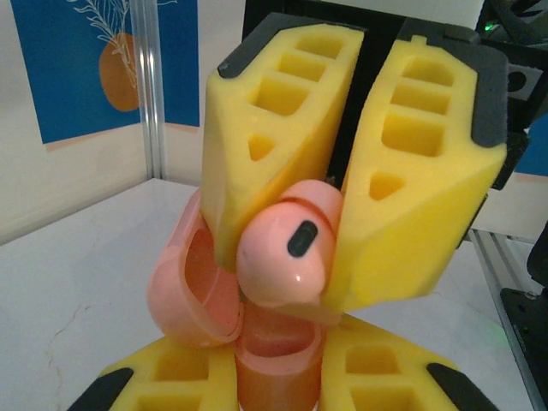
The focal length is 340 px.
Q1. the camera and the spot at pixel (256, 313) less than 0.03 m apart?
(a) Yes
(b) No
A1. b

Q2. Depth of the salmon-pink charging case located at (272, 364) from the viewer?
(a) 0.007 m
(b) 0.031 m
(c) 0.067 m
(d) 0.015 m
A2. c

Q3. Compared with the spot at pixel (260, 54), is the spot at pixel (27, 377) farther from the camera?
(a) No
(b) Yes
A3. b

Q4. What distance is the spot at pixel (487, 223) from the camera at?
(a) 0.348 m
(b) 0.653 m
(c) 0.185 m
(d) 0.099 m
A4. b

